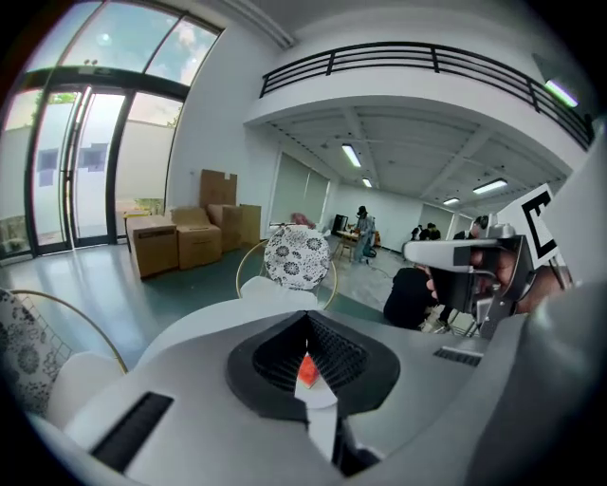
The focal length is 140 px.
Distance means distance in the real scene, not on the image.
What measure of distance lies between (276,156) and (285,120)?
90.2 cm

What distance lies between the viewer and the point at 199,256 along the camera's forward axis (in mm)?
1500

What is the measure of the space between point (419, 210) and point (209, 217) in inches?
247.21

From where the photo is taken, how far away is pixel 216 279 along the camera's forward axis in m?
1.409

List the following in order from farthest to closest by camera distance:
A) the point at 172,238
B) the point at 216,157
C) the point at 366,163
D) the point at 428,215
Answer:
1. the point at 428,215
2. the point at 366,163
3. the point at 216,157
4. the point at 172,238

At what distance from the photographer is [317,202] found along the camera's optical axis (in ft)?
17.426

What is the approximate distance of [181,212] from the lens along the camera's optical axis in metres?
1.491

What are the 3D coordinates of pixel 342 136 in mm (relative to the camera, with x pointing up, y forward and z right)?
(2211, 2560, 794)

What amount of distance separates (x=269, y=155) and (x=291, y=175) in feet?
3.089

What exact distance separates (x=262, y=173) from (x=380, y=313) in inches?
131.18

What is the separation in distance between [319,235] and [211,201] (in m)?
2.119

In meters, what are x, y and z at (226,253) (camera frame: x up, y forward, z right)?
(-0.190, 2.027, -1.203)

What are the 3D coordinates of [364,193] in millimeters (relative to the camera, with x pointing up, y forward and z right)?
(1898, 5227, 2339)

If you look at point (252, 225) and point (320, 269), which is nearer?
point (320, 269)

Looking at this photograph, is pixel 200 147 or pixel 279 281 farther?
pixel 200 147

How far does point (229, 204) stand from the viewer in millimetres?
2342

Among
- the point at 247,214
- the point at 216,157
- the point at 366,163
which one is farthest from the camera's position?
the point at 366,163

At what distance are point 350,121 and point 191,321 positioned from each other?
2760 millimetres

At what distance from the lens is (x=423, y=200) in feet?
14.056

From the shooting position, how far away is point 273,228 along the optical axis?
12.426 ft

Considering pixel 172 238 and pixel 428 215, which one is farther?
pixel 428 215

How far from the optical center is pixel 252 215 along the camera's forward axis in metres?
2.998

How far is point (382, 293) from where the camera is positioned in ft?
7.585
